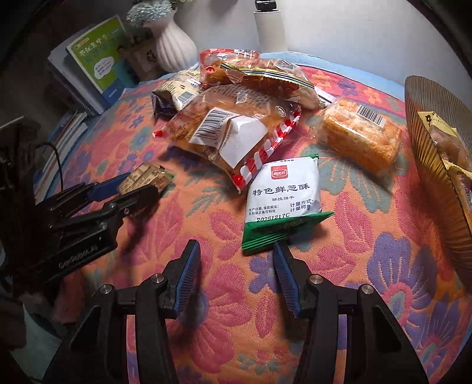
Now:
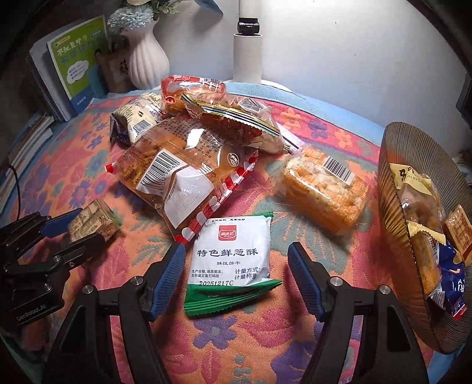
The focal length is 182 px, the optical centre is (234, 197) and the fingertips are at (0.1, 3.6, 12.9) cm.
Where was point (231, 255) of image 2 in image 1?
[285, 191]
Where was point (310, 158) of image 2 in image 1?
[344, 106]
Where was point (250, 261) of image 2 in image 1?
[303, 195]
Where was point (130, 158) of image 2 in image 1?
[180, 120]
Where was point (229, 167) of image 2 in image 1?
[278, 117]
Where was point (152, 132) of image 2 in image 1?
[201, 96]
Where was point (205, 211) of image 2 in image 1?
[261, 154]
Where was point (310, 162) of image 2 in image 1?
[345, 110]
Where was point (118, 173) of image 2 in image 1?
[168, 136]
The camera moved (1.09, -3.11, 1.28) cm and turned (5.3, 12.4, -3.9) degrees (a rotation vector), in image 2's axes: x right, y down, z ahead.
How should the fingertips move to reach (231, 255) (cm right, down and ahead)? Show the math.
Same point in image 1: (285, 191)
Lens distortion: small
Without the rotation = (285, 191) rotated by (-5.3, -12.4, 3.9) degrees = (244, 210)
Parallax in y = 210 − 255 = -45 px
Pixels from centre = 210 − 197 = 13 px
Depth = (focal length × move down − pixels from centre × move ahead) / parallax = (182 × (-3.11) − 13 × 1.28) / (-45) = (-566.02 − 16.64) / (-45) = -582.66 / (-45) = 12.9 cm
Right of the camera ≈ -0.2 cm
Down from the camera ≈ 4.3 cm
Offset = (right, down, depth) − fingertips = (-0.2, 4.3, 12.9) − (0.1, 3.6, 12.9) = (-0.3, 0.7, 0.0) cm
Would the fingertips close on that exact spot? yes
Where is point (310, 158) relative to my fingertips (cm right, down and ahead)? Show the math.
Same point in image 1: (344, 106)
Lens distortion: too large to triangulate
Estimated depth ≈ 14.6 cm
Right of the camera ≈ 6.6 cm
Down from the camera ≈ -3.4 cm
Offset = (right, down, depth) − fingertips = (6.6, -3.4, 14.6) − (0.1, 3.6, 12.9) = (6.5, -7.0, 1.7) cm
Would the fingertips close on that exact spot? no
